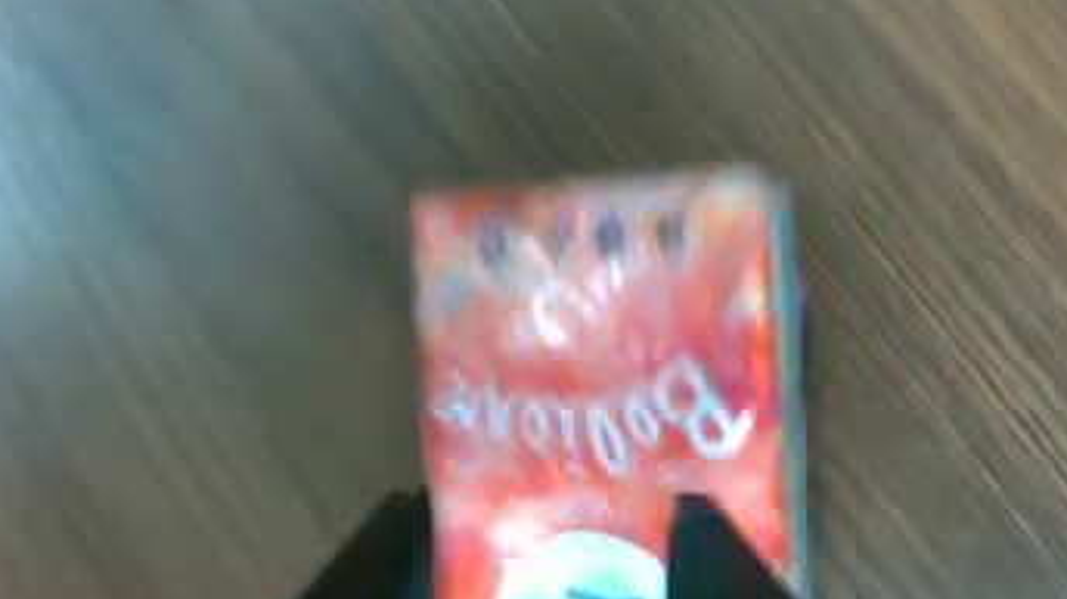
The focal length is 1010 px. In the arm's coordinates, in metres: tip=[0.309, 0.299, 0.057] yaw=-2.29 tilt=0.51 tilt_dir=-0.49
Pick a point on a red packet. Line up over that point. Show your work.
Red packet: at (609, 287)
Going straight down, the gripper lands at: (581, 461)
Error right in the image ≈ 0.004 m
Error up in the image ≈ 0.022 m
Image right, in the arm's axes = (cos(yaw), sin(yaw)) = (cos(-2.29), sin(-2.29)) = (-0.659, -0.752)
Image up, in the arm's axes = (-sin(yaw), cos(yaw)) = (0.752, -0.659)
Move = error right · image right + error up · image up = 0.004 · (-0.659, -0.752) + 0.022 · (0.752, -0.659) = (0.014, -0.018) m
New position = tip + move = (0.309, 0.299) + (0.014, -0.018) = (0.323, 0.281) m
Length of the move = √(0.014² + (-0.018)²) = 0.023 m
Already lined up (within 0.02 m)? 0.023 ≥ 0.02, so no
